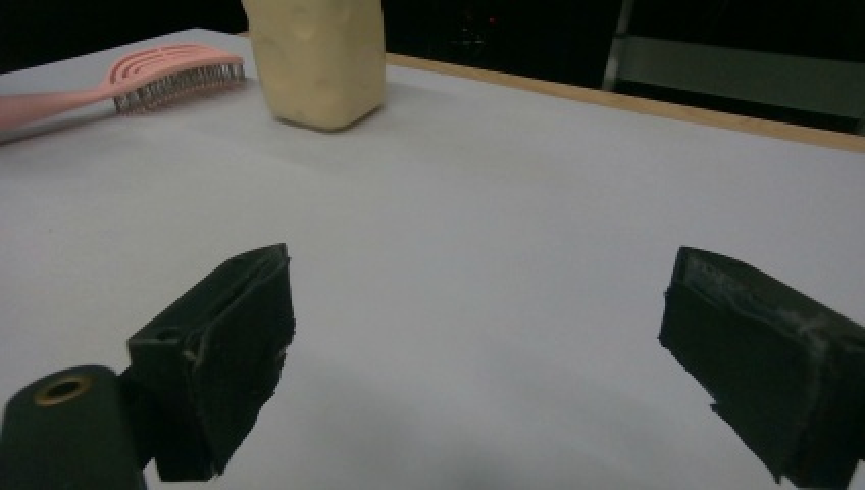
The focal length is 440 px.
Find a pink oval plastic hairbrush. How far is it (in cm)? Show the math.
Position in the image: (164, 72)
Edge pixels: (113, 63), (126, 113)
Span in the image = sqrt((126 - 113)**2 + (113 - 63)**2) = 52 px
Real span ~ 4.7 cm
Distance from the camera = focal length * real span / span in the image = 440 * 4.7 / 52 = 39.8 cm
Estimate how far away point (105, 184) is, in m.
0.29
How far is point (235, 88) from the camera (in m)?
0.43
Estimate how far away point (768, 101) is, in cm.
140.5
